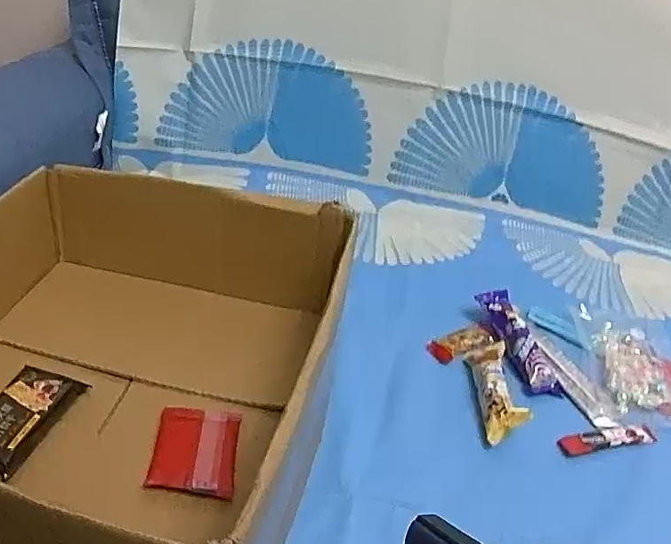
### Compute the depth of the point at (654,409) in camera coordinates.
The depth of the point at (654,409) is 56.1 centimetres.

### Out of the point at (340,512) and the point at (349,97), which one is the farther away?
Between the point at (349,97) and the point at (340,512), the one that lies farther from the camera is the point at (349,97).

### How far does the camera sit from the point at (513,317)?
Along the camera's viewing axis, the point at (513,317) is 60.9 centimetres out.

### Is the distance from the camera to the point at (458,292) greater than the distance to the point at (117,499)? (yes/no)
Yes

